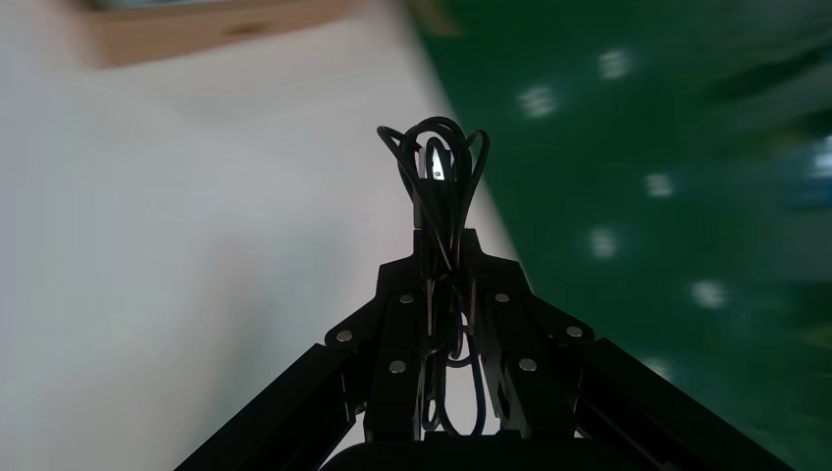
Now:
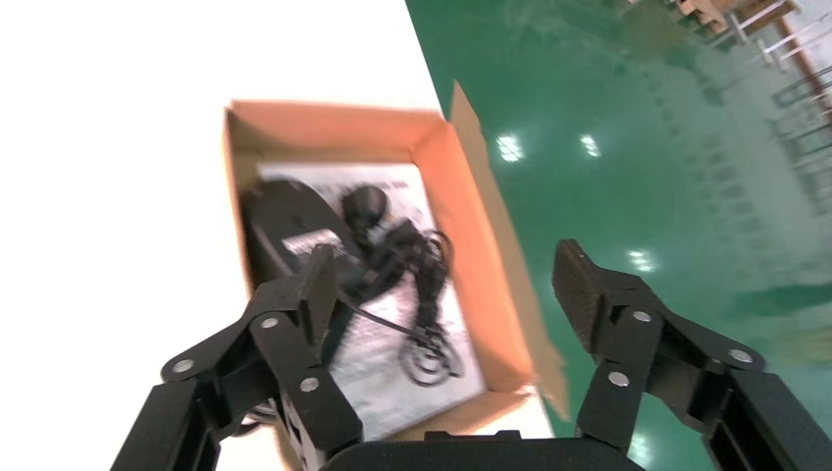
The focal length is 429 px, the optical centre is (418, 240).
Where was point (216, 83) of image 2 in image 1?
out of view
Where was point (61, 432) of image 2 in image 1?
out of view
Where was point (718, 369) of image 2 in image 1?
on the gripper
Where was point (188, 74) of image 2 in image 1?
out of view
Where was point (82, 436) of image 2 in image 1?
out of view
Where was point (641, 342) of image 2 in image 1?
on the gripper
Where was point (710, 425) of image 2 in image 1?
on the gripper
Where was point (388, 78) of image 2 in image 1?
out of view
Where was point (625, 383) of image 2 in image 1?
on the gripper
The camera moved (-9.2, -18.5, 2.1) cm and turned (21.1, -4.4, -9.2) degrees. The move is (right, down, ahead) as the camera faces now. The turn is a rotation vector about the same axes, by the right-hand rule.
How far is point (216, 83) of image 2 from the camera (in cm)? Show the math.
Match in image 1: out of view, so can't triangulate
Estimated depth ≈ 32.2 cm
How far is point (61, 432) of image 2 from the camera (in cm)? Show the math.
Match in image 1: out of view, so can't triangulate
Estimated depth ≈ 21.2 cm
